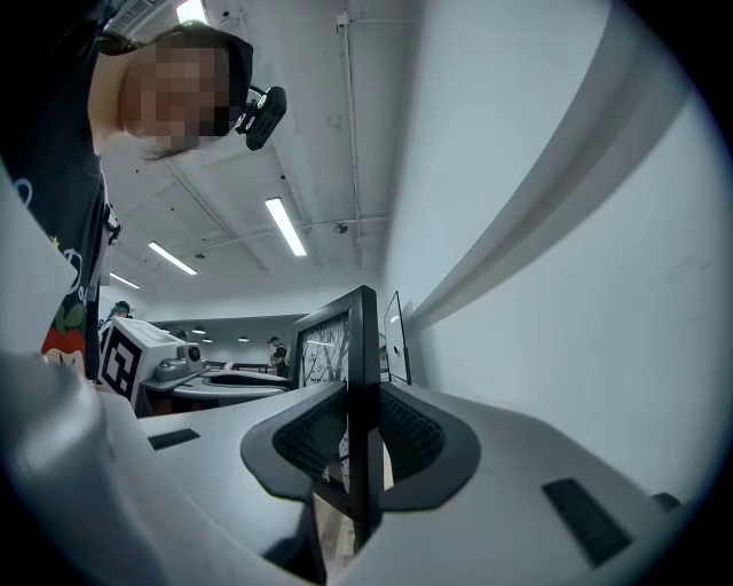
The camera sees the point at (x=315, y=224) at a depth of 235 cm.
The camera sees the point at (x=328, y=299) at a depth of 356 cm.
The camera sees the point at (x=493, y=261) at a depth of 72 cm.
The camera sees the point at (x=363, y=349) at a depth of 10 cm.
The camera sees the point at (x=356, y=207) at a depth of 209 cm.
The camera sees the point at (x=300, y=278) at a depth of 364 cm.
